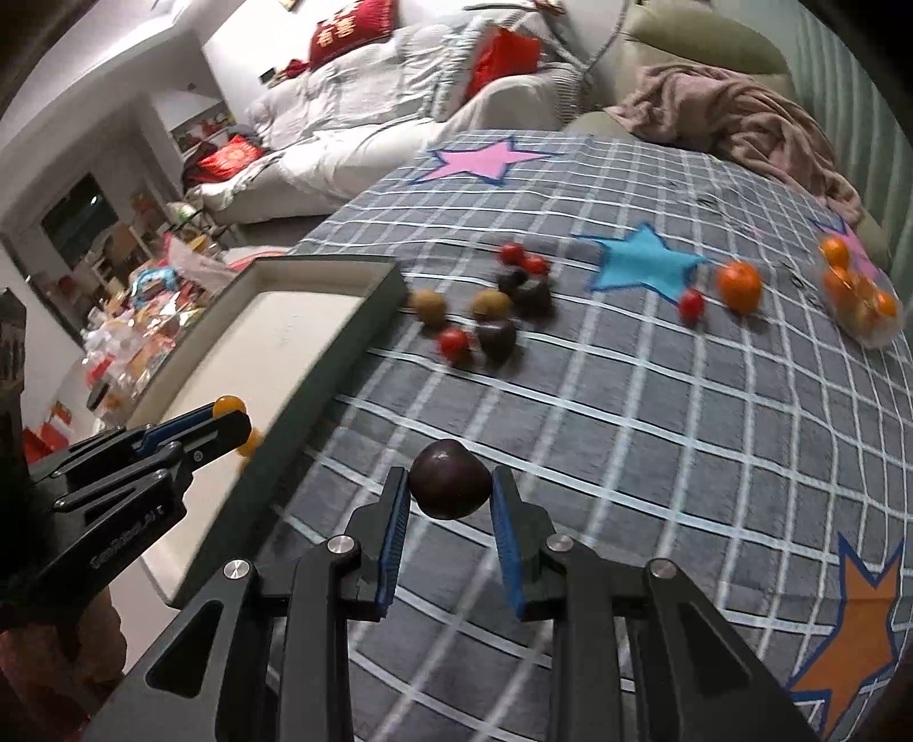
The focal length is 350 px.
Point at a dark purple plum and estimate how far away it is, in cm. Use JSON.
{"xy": [452, 484], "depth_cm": 11.2}
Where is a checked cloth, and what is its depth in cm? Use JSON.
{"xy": [656, 434], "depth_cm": 16.6}
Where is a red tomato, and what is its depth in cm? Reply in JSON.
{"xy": [691, 302], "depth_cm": 19.1}
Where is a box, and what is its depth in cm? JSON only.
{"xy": [318, 265], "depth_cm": 30.4}
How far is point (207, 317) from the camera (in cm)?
30.5
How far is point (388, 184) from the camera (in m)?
0.45
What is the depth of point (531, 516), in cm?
9.1
